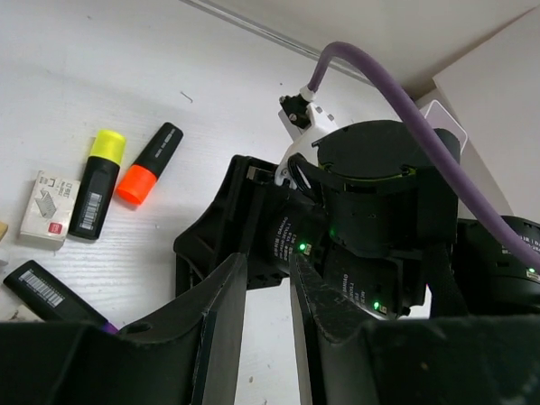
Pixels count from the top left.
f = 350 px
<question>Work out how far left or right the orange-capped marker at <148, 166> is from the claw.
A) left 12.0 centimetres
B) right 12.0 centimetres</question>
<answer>A</answer>
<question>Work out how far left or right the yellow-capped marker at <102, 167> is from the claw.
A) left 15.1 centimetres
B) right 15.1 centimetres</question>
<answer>A</answer>
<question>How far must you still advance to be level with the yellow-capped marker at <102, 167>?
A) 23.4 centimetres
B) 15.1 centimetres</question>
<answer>B</answer>
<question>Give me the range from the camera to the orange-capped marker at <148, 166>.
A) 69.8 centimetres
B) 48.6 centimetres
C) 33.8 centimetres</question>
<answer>C</answer>
